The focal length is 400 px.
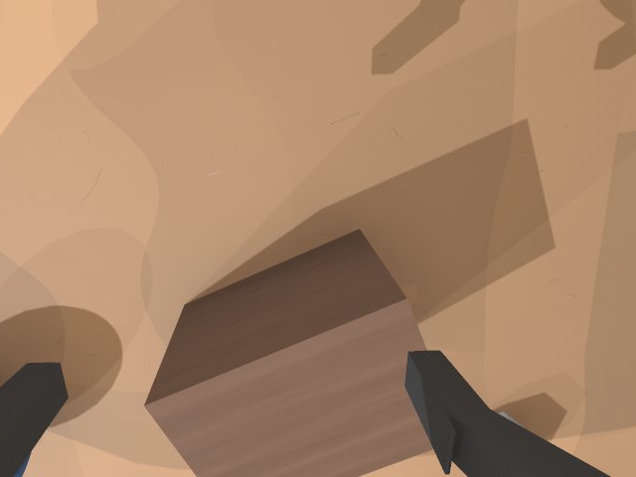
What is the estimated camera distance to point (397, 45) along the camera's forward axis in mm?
164

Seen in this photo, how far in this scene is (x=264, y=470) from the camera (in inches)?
5.66

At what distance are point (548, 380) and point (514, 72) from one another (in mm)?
169

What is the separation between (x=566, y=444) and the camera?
254 mm

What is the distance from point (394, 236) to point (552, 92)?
0.090 m

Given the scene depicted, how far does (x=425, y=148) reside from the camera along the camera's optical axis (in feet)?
0.590

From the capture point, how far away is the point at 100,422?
0.690 ft

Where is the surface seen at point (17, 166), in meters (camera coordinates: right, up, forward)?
(-0.129, 0.031, 0.160)

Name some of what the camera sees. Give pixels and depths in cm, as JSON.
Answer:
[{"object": "block", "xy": [294, 371], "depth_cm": 13.0}]

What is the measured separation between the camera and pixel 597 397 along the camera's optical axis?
24.3cm

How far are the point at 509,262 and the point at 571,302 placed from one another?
0.045 meters

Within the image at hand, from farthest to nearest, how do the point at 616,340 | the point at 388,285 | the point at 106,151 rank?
the point at 616,340
the point at 106,151
the point at 388,285

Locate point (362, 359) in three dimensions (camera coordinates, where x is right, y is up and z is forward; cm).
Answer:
(1.4, -4.0, 13.1)

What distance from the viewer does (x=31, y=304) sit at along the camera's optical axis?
0.182 metres

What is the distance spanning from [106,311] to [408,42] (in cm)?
18.4

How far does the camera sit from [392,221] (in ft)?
0.622

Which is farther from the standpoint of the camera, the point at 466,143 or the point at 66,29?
the point at 466,143
